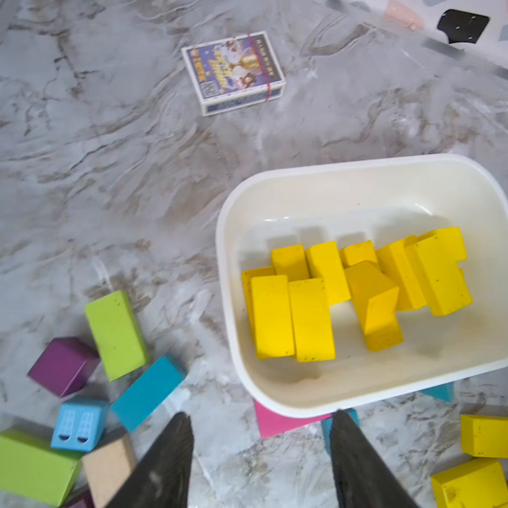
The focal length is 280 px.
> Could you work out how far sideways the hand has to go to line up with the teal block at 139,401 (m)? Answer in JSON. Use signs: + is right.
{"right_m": -0.089}
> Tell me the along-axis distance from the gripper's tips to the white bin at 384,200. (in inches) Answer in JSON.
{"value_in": 8.3}
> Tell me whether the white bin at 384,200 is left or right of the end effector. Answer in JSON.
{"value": "right"}
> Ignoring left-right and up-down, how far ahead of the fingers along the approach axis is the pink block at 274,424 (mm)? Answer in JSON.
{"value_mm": 86}
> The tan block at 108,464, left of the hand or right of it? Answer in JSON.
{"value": "left"}
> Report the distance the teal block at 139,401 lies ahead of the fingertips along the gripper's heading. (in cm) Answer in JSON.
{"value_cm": 7.9}
